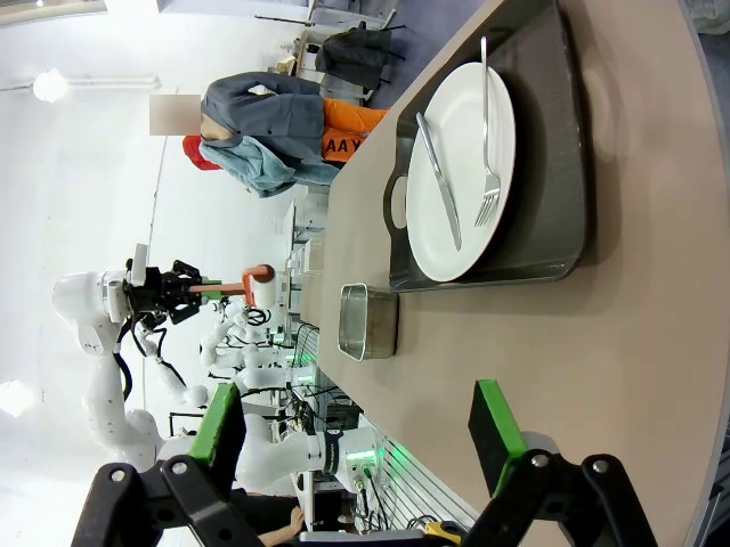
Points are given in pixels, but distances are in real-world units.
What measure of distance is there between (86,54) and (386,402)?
495.4 cm

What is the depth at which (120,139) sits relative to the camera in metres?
3.913

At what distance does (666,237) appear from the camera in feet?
0.706

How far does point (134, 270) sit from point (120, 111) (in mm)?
4499

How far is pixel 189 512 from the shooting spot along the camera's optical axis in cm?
7.6

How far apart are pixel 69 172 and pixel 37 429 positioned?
9.783ft

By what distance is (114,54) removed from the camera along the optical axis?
11.423 feet

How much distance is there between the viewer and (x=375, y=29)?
340.7 cm

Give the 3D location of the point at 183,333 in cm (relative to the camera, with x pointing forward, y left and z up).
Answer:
(415.4, 197.7, -57.0)

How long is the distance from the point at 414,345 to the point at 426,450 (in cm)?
15.0

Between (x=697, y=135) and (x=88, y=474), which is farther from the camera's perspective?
(x=88, y=474)

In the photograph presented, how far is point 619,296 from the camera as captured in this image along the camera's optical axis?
25.3 cm

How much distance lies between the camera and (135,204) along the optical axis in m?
4.005

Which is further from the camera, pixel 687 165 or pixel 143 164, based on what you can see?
pixel 143 164

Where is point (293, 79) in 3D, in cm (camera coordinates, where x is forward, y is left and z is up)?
(195.0, 37.6, 104.0)

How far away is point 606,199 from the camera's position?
26.9 centimetres

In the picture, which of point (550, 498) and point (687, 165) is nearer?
point (550, 498)
